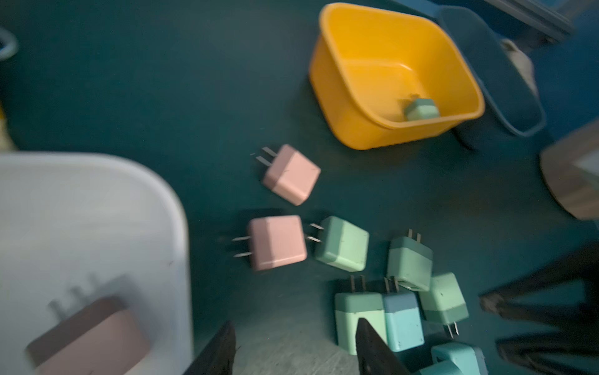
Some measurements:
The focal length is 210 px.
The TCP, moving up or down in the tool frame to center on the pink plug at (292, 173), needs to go two centimetres up.
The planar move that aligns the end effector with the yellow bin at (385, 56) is fourteen centimetres right and thirteen centimetres up.
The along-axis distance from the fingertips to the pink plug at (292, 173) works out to twelve centimetres.
